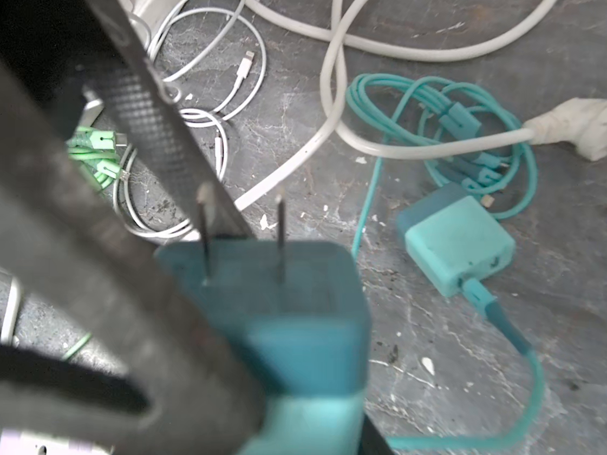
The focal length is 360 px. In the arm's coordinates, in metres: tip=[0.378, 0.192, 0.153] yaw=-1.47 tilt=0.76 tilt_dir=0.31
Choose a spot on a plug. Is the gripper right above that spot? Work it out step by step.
Plug: pixel (595, 124)
Where the gripper would land: (294, 351)
Offset right in the picture ≈ 0.169 m
Offset up in the picture ≈ 0.112 m
Picture right, in the arm's axes = (cos(yaw), sin(yaw)) = (cos(-1.47), sin(-1.47)) = (0.101, -0.995)
Picture up, in the arm's axes = (-sin(yaw), cos(yaw)) = (0.995, 0.101)
Move = offset right × picture right + offset up × picture up = 0.169 × (0.101, -0.995) + 0.112 × (0.995, 0.101) = (0.129, -0.157) m
Target = tip + move = (0.378, 0.192) + (0.129, -0.157) = (0.507, 0.035) m
Distance to move = √(0.129² + (-0.157)²) = 0.203 m
Lined up (within 0.02 m)? 0.203 ≥ 0.02, so no
